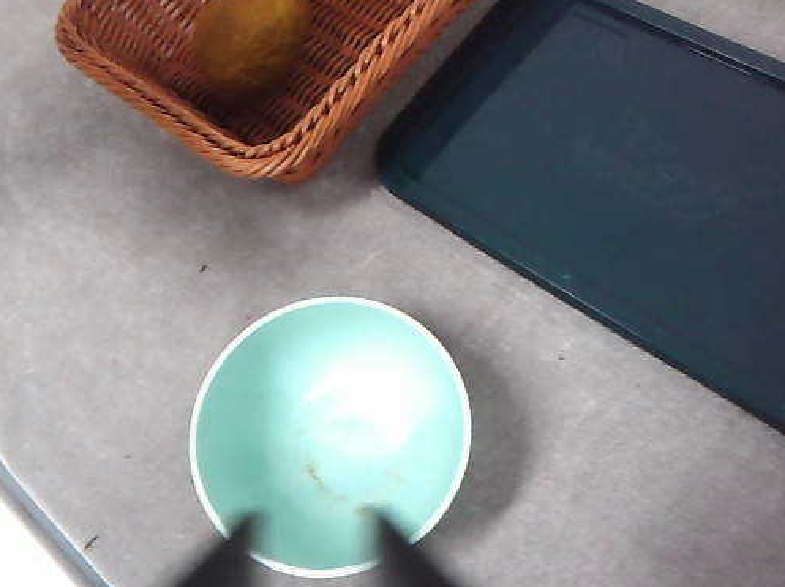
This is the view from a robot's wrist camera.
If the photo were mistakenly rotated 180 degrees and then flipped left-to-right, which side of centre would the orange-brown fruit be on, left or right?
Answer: Left.
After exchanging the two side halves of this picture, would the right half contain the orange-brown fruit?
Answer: Yes.
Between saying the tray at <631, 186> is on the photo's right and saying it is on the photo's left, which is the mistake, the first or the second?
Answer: The second.
